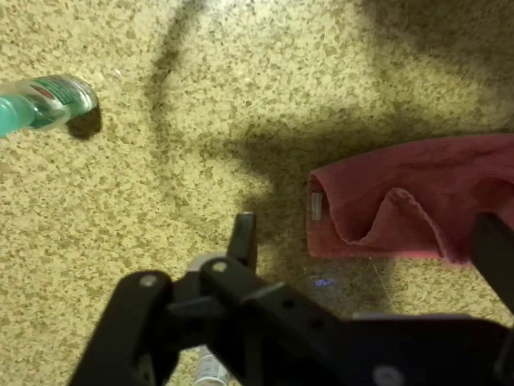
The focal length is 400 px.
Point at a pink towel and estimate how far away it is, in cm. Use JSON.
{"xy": [452, 191], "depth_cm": 37.9}
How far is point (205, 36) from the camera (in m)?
0.331
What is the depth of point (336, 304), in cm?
42.9
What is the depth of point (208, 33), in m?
0.330
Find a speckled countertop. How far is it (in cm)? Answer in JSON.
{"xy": [77, 210], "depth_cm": 37.2}
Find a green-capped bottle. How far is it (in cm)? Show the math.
Position in the image: (35, 104)
Endpoints: (28, 79), (38, 129)
Size in the image = √((38 − 28)² + (129 − 79)²) = 51 px
True size ≈ 3.6 cm
Depth = focal length × true size / size in the image = 400 × 3.6 / 51 = 28.2 cm
